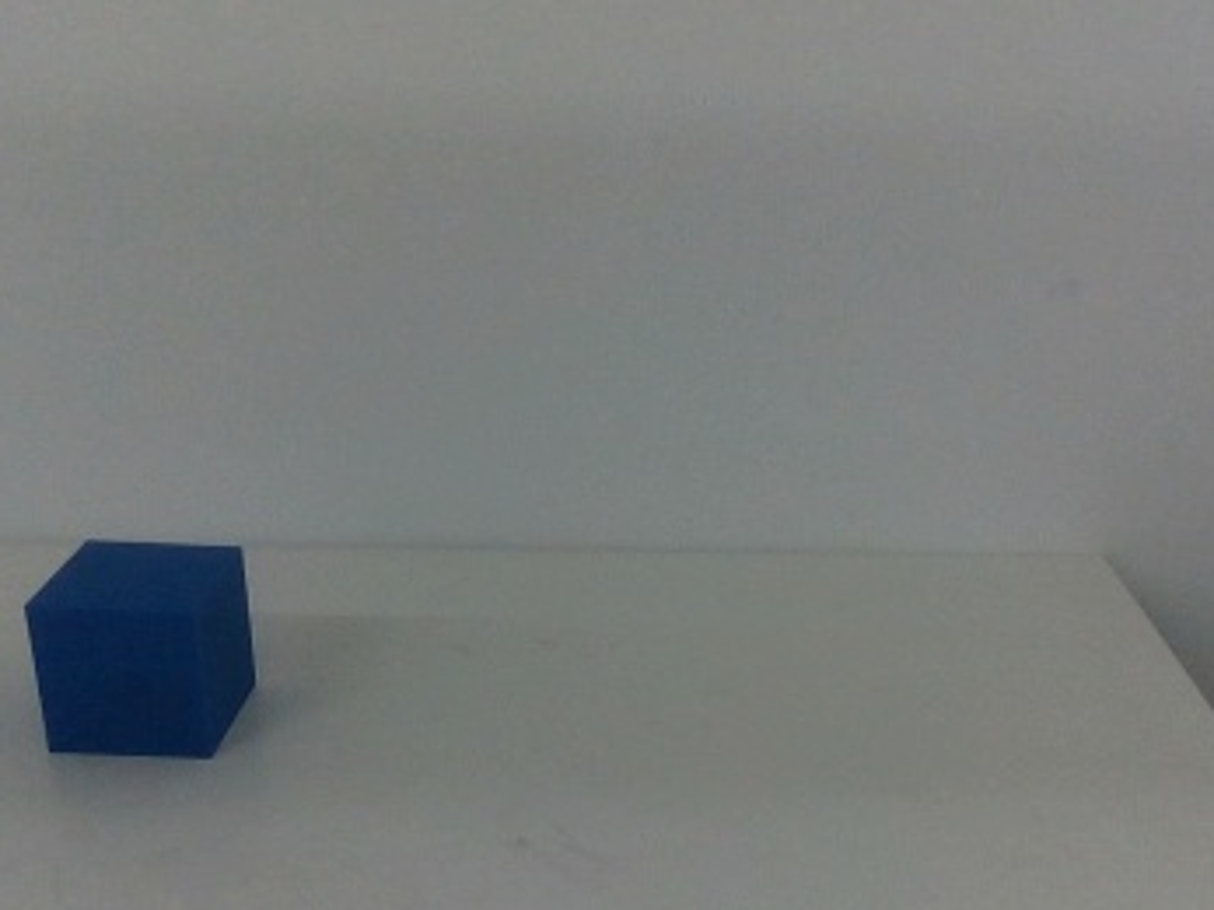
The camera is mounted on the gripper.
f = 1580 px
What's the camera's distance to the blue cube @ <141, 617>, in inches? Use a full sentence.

The z-distance from the camera to the blue cube @ <141, 617> is 18.7 in.

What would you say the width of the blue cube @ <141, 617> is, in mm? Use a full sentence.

A grasp on the blue cube @ <141, 617> requires a jaw opening of about 68 mm.

